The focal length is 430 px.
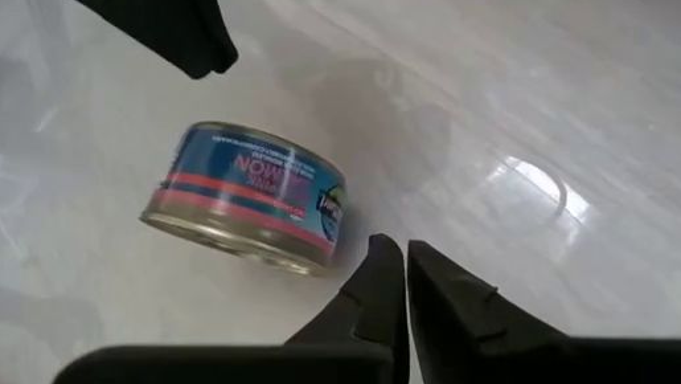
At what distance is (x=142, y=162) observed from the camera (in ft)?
0.989

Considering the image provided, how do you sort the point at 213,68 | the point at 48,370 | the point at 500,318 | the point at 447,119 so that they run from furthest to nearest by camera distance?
1. the point at 48,370
2. the point at 447,119
3. the point at 213,68
4. the point at 500,318

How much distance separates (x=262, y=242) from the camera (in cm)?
15.7

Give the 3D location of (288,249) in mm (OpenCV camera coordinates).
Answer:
(-19, 21, 161)

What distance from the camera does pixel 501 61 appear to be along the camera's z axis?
22.0 centimetres

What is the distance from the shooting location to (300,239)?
6.39 inches

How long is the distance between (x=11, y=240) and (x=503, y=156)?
0.354 metres

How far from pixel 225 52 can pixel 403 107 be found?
0.370 feet

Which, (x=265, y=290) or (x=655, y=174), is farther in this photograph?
(x=265, y=290)

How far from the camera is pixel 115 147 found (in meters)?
0.316

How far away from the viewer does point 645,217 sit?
176mm

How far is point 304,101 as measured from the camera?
0.860 ft

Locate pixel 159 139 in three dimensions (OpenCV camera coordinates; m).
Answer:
(-0.125, -0.036, 0.301)

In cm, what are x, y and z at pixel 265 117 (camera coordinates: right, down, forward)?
(-4.7, -4.7, 27.1)

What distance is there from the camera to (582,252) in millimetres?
182

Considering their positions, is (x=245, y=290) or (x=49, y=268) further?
(x=49, y=268)

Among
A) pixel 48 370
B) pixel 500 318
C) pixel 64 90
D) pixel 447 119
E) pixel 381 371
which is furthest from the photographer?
pixel 64 90

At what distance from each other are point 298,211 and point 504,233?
0.099 m

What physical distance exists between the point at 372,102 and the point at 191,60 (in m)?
0.117

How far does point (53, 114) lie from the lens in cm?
35.7

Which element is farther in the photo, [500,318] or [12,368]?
[12,368]

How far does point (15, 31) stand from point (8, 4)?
4.4cm

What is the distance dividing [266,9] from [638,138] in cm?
24.1
